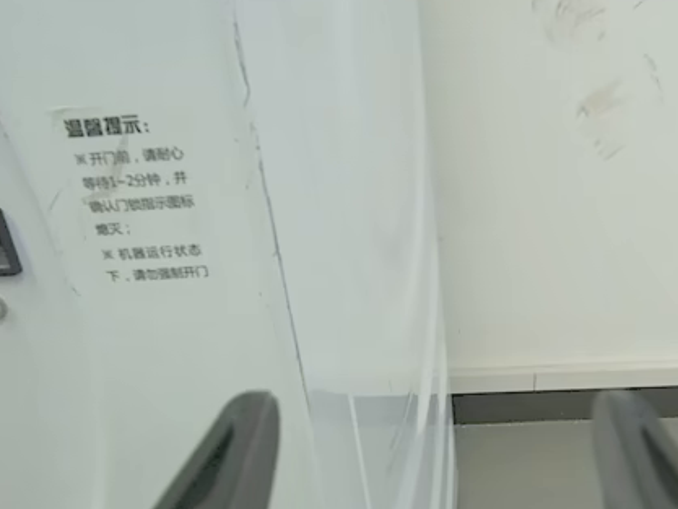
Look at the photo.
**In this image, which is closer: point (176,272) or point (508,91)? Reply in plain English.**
Point (176,272) is nearer the lens.

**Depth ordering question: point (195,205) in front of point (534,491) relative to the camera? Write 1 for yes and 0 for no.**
1

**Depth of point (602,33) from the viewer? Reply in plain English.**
Looks like 0.770 m.

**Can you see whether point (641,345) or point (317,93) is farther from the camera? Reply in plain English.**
Point (641,345) is farther.

